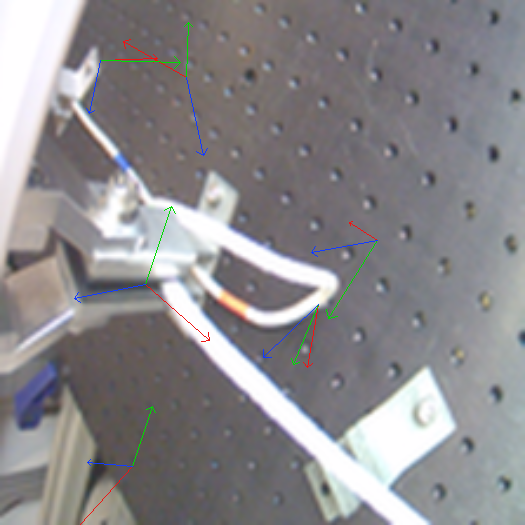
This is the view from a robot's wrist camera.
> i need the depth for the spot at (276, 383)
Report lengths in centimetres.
approx. 26.7 cm
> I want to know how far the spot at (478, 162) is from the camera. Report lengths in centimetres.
approx. 19.8 cm
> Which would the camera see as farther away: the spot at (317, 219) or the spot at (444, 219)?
the spot at (317, 219)
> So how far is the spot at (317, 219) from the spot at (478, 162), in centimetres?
approx. 9.4 cm
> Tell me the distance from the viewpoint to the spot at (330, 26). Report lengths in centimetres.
approx. 24.9 cm
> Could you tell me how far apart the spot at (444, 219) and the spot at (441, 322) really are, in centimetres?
approx. 3.9 cm
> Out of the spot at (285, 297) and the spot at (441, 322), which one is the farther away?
the spot at (285, 297)
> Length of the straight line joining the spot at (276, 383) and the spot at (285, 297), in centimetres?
approx. 4.1 cm
